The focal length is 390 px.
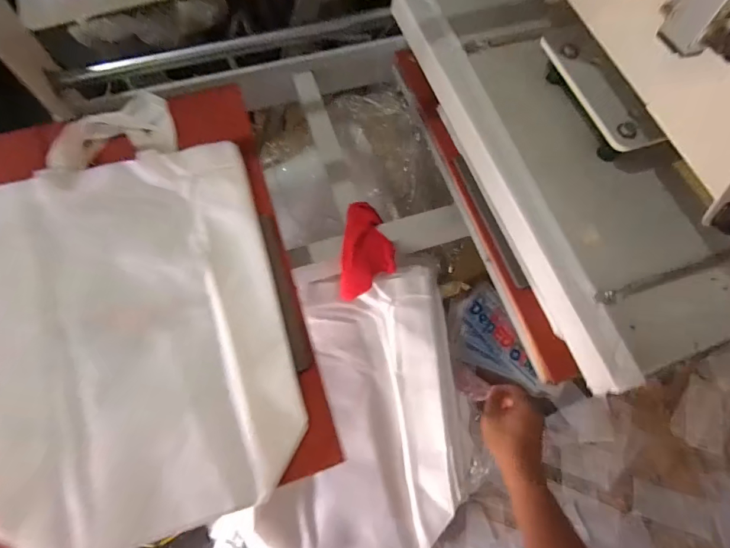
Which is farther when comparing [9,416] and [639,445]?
[639,445]

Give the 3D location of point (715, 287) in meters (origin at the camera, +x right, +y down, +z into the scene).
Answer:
(0.368, 0.015, 0.406)

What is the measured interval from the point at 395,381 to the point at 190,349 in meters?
0.363

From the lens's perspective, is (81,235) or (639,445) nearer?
(81,235)

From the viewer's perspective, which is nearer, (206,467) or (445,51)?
(206,467)

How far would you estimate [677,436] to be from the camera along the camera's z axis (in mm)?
1328

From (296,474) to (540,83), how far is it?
1.922ft

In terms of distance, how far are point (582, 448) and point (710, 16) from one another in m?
1.354

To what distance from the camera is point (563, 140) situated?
0.498m

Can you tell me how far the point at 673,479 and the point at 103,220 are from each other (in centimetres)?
178.8

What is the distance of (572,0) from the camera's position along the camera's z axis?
1.383 feet

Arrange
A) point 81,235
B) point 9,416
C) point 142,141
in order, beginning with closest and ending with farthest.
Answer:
point 9,416 < point 81,235 < point 142,141

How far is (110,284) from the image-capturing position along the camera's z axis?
0.481m

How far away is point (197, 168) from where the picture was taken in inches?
21.53

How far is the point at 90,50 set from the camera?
1.375 metres

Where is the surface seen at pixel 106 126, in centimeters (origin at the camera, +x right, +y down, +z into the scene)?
(-39.7, -22.7, 59.5)

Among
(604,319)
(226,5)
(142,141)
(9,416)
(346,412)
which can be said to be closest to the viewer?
(604,319)

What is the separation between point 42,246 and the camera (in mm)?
507

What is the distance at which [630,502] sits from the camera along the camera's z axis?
1.251 m

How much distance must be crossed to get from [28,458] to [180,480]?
17.5 centimetres

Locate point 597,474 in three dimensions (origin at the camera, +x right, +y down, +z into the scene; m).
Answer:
(0.766, 0.663, 1.276)

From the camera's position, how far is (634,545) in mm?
1223

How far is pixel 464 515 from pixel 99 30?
1.945 metres
